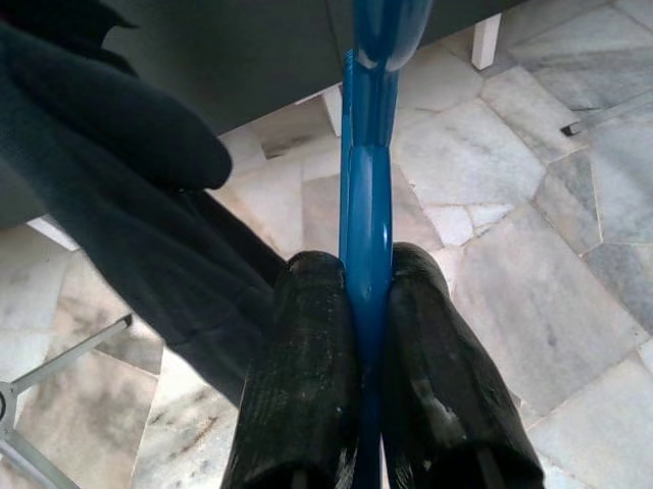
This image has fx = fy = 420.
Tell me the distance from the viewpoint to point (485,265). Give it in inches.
Roughly 31.3 in
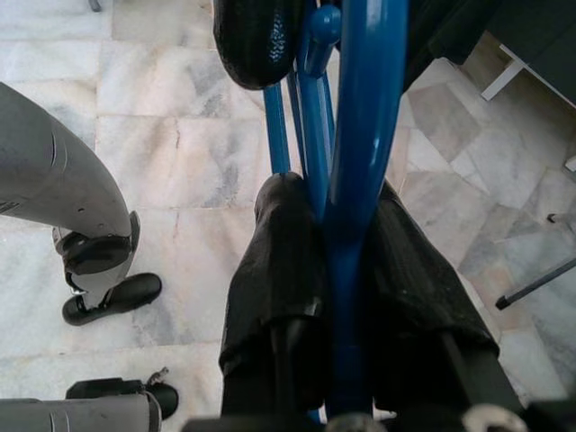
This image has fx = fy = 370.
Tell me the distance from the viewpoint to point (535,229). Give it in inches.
Roughly 43.1 in
